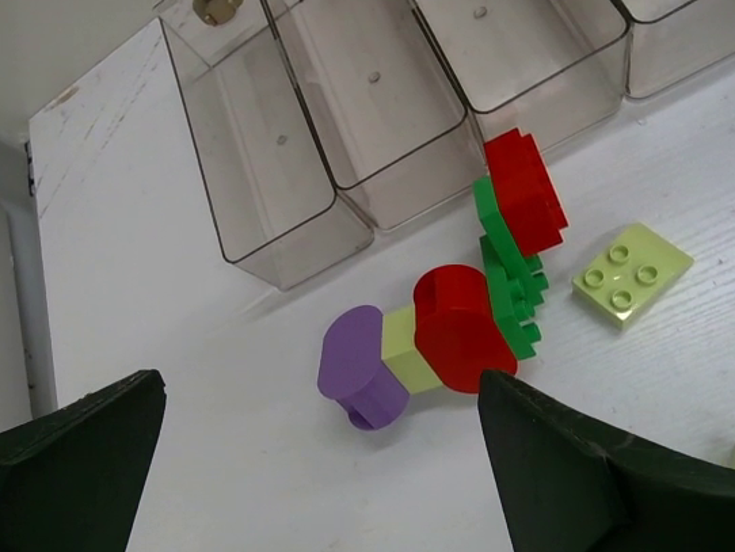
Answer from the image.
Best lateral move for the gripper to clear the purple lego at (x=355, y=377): left.
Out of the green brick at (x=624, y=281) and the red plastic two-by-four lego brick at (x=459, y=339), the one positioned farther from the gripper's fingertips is the green brick.
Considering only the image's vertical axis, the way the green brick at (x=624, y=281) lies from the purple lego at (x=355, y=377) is up.
